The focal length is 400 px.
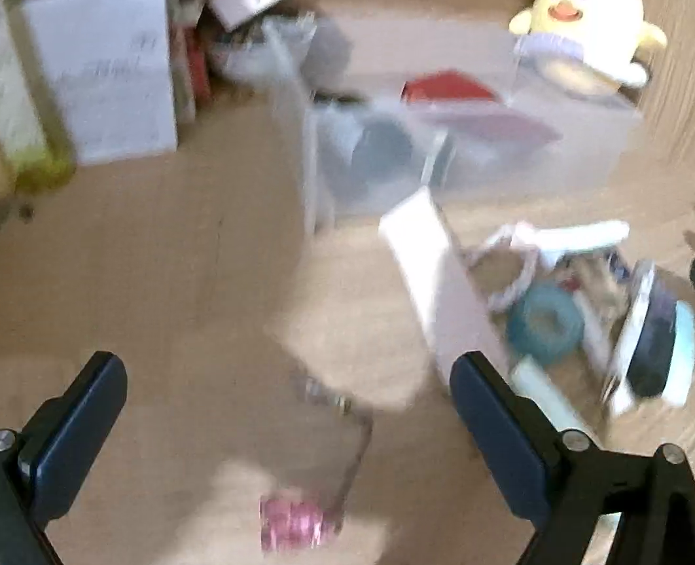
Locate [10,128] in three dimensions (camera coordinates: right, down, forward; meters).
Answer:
(-0.220, -0.099, 0.183)

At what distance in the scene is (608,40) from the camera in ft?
1.003

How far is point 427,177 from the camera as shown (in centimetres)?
21.8

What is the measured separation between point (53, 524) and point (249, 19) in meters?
0.367

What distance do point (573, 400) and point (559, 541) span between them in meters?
0.146

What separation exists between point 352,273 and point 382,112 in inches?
3.25

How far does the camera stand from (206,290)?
0.195 m

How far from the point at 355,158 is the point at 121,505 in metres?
0.189

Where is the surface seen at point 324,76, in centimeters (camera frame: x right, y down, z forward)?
(-1.5, -16.9, 30.3)

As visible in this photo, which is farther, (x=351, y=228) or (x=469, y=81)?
(x=469, y=81)

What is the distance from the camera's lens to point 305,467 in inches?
5.77

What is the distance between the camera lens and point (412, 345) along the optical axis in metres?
0.186

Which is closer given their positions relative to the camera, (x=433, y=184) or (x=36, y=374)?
(x=36, y=374)

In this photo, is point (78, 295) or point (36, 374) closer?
point (36, 374)

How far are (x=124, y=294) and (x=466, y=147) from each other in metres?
0.200

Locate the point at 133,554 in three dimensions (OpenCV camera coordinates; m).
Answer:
(-0.076, 0.108, 0.113)

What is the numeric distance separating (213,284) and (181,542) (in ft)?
0.413

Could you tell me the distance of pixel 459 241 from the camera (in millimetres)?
231

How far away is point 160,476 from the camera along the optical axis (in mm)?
136

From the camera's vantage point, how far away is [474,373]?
0.333ft

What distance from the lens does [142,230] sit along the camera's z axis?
21.7 centimetres

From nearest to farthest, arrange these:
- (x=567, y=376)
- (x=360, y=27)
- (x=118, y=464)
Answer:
(x=118, y=464)
(x=567, y=376)
(x=360, y=27)

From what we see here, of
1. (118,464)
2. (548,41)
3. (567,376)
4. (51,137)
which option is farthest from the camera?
(548,41)
